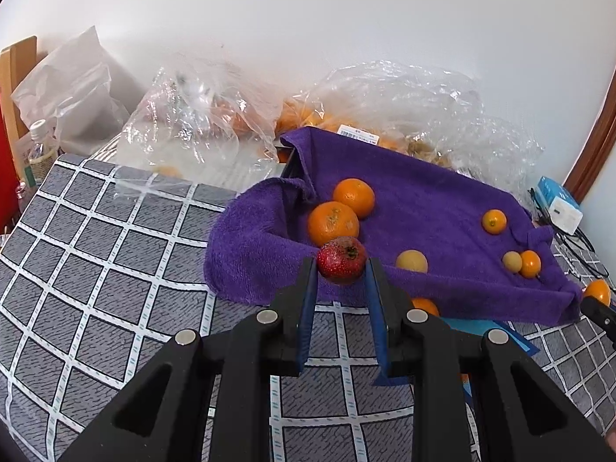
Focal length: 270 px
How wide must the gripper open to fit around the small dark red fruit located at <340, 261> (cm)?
2.1 cm.
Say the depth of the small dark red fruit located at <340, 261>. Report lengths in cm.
11.2 cm.
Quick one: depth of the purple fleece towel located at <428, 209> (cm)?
31.3 cm.
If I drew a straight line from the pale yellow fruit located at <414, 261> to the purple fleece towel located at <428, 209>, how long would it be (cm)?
13.0 cm.
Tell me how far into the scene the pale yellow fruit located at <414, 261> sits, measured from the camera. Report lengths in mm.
197 mm.
